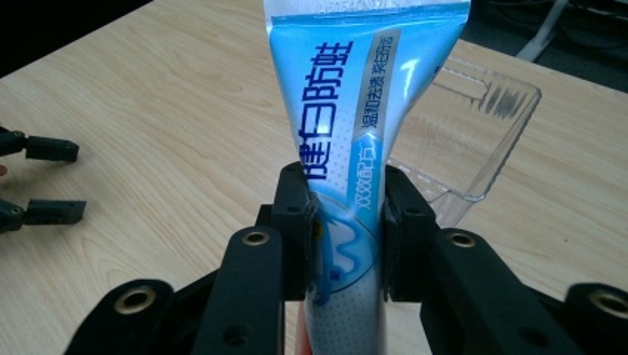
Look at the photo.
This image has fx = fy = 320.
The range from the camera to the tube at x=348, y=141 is 3 in.
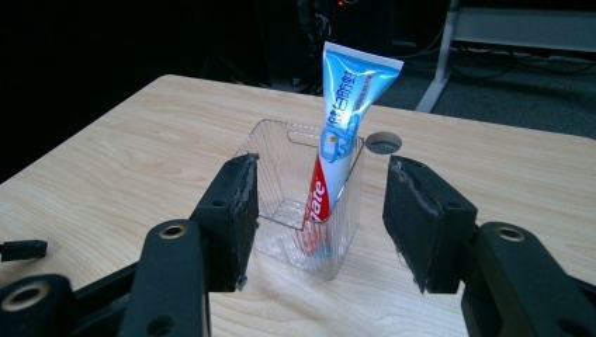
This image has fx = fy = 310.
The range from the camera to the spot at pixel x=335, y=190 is 10 in.
